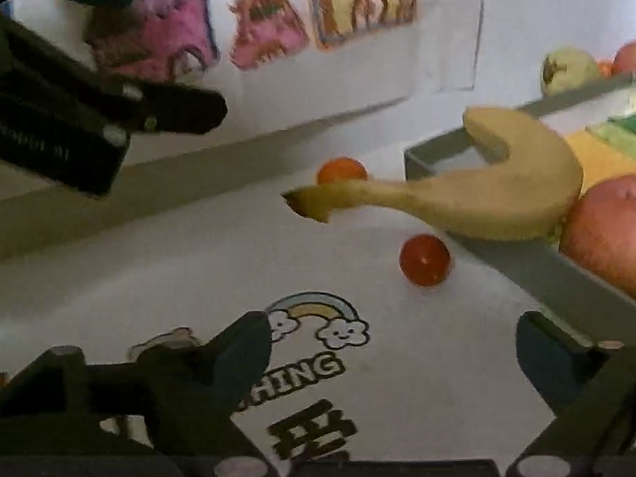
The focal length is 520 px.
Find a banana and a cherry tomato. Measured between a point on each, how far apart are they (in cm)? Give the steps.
Banana: pixel (516, 199), depth ~ 20.0 cm
Cherry tomato: pixel (423, 258), depth ~ 24.7 cm
Offset across the image ~ 4.4 cm
Depth offset = 24.7 - 20.0 = 4.7 cm
Distance = sqrt(offset across the image**2 + depth offset**2) = sqrt(4.4**2 + 4.7**2) = 6.4 cm
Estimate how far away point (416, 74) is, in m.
0.377
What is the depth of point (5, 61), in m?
0.112
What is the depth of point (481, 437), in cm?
18.0
